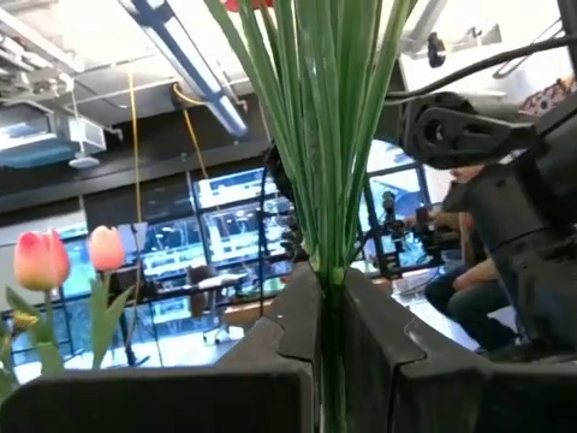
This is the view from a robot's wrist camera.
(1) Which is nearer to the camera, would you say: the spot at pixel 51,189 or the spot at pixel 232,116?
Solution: The spot at pixel 232,116
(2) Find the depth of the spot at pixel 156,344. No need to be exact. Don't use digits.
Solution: Four hundred eight centimetres
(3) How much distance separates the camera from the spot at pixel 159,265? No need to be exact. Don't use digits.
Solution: Four hundred twenty centimetres
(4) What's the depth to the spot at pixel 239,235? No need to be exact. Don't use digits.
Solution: Four hundred twenty-one centimetres
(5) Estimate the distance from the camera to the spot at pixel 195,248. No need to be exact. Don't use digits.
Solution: Four hundred twenty centimetres
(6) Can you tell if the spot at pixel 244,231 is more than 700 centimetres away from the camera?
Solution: No
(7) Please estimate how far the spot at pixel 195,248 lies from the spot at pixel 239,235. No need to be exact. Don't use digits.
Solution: Fifty centimetres
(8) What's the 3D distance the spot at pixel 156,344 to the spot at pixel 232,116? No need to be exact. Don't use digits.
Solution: Two hundred forty-eight centimetres
